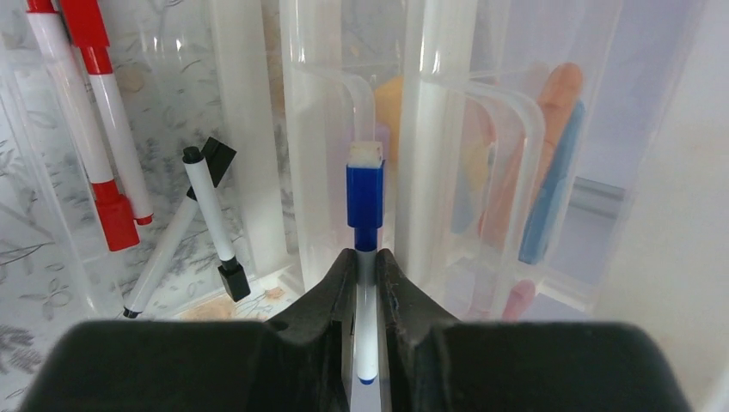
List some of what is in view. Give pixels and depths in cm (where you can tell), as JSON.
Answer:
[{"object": "black pen", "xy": [205, 206]}, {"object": "clear organizer", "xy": [249, 129]}, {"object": "blue pen", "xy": [364, 184], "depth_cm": 12.0}]

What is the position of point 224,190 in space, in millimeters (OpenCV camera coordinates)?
(-90, -12, 233)

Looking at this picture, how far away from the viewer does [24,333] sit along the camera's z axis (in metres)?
0.177

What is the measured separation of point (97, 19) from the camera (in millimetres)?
152

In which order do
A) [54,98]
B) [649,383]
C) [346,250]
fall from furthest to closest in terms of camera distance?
[54,98] > [346,250] > [649,383]

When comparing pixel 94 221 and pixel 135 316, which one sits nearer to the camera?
pixel 94 221

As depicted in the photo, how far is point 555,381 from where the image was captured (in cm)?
3.0

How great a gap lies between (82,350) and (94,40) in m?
0.173

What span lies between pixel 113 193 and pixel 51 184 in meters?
0.024

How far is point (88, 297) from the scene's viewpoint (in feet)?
0.627

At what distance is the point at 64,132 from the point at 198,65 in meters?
0.068

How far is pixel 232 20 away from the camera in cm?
19.7

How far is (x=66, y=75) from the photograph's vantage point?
0.151 meters

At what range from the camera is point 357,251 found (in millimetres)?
132

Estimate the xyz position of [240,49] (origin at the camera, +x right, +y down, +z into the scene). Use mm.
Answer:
(-71, -89, 204)

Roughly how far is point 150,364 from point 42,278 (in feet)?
0.651

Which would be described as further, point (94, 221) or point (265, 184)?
point (265, 184)

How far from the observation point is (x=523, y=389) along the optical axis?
0.030 meters
